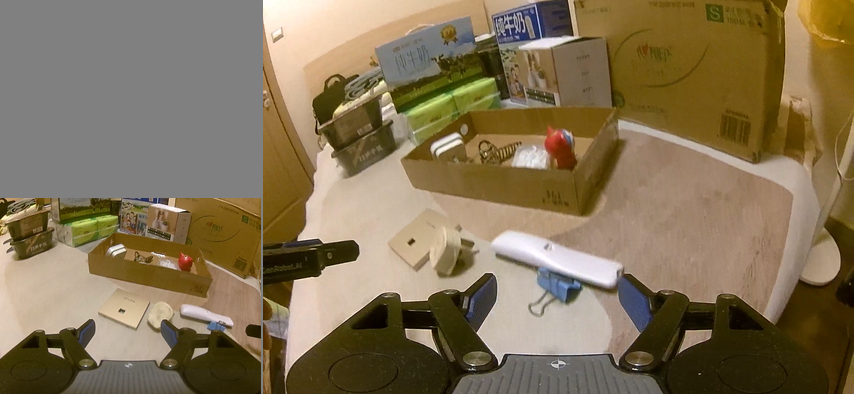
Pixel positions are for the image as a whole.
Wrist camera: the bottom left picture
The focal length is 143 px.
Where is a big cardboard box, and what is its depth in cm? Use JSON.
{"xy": [222, 221], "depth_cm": 42.3}
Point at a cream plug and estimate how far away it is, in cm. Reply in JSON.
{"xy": [160, 314], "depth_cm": 26.0}
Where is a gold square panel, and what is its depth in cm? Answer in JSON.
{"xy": [123, 308], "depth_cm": 29.6}
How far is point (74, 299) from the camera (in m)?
0.315
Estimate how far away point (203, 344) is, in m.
0.083
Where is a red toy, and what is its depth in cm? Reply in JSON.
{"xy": [185, 261], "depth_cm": 38.9}
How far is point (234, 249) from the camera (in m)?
0.440
